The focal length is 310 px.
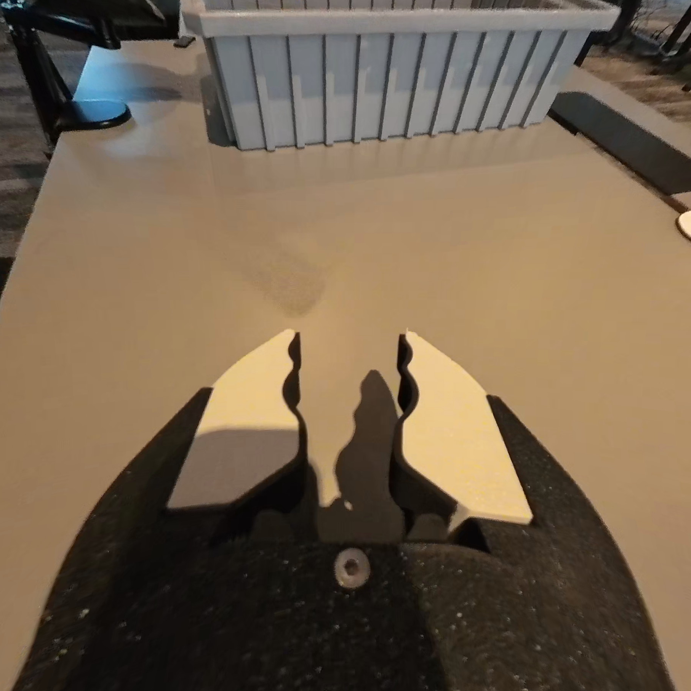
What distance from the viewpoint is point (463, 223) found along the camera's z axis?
282 millimetres

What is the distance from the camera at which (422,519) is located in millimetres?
60

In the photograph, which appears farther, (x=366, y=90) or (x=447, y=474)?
(x=366, y=90)

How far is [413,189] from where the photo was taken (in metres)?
0.309

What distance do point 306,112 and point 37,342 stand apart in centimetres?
30.4

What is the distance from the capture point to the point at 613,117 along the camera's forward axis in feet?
1.401

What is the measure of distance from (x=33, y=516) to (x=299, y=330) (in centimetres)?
15.9

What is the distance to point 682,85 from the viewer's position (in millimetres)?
2772

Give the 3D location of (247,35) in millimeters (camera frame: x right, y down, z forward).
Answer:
(-77, -243, 249)

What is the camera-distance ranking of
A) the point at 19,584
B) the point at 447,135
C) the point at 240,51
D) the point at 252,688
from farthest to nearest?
1. the point at 447,135
2. the point at 240,51
3. the point at 19,584
4. the point at 252,688

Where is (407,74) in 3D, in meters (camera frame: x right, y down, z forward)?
(0.062, -0.269, 0.313)

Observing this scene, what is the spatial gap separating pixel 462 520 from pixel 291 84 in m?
0.367

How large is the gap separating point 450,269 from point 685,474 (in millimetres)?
188

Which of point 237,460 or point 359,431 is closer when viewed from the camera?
point 237,460

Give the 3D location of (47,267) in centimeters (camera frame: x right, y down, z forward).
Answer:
(-21.7, -5.6, 22.8)

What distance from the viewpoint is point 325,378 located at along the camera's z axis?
189mm

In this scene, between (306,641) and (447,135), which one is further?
(447,135)

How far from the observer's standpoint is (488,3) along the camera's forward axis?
446 mm

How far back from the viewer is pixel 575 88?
18.84 inches

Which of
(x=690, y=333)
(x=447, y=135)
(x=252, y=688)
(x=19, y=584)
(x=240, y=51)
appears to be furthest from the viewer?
(x=447, y=135)

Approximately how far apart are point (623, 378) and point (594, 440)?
0.055 m

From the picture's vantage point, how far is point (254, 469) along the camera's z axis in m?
0.069

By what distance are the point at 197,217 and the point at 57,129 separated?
0.217 meters
